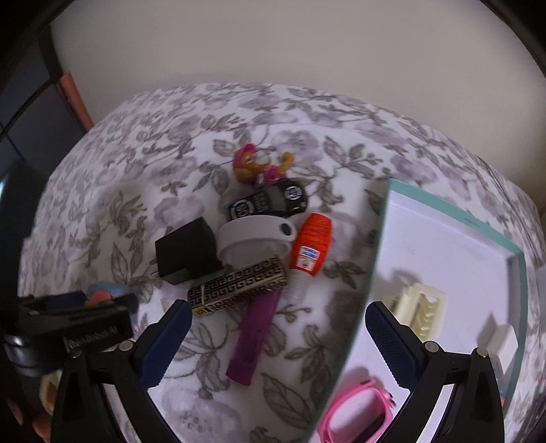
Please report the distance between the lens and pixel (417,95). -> It's about 24.9 centimetres away.
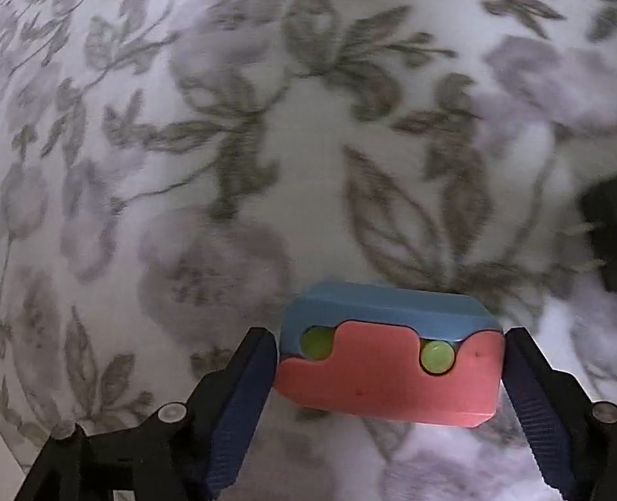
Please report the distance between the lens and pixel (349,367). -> It's about 11.6 centimetres away.
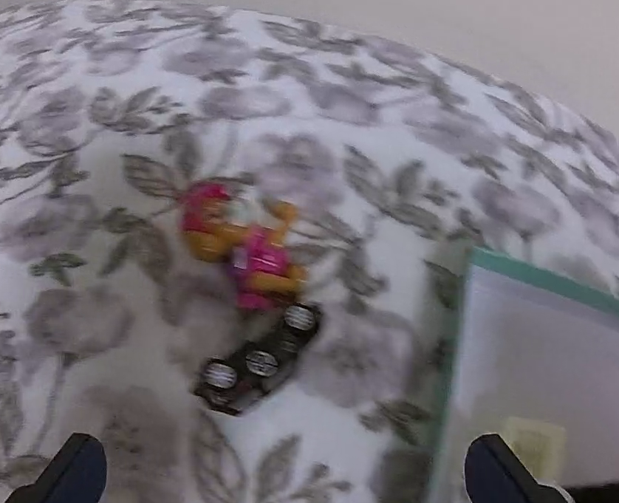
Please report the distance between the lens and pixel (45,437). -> It's about 19.1 centimetres away.
